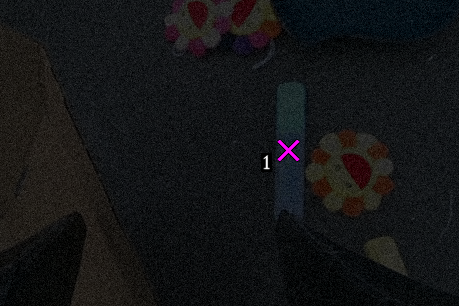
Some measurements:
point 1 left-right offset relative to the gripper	right by 8 centimetres
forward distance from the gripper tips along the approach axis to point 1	14 centimetres
